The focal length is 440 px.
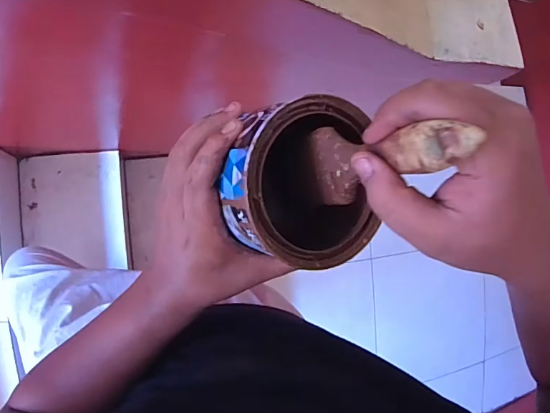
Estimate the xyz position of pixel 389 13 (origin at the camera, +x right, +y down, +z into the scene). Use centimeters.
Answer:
(14.6, -23.5, 49.6)

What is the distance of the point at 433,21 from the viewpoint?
57.7 cm

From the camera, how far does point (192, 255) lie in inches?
11.54

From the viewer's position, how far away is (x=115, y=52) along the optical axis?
3.427 feet

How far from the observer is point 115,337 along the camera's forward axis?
321 millimetres

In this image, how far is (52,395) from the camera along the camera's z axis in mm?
303

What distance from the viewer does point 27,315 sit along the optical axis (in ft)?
1.87

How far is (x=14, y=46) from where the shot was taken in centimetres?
85.4

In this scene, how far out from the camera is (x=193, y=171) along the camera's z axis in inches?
10.38

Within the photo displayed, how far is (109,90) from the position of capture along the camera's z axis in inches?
43.41
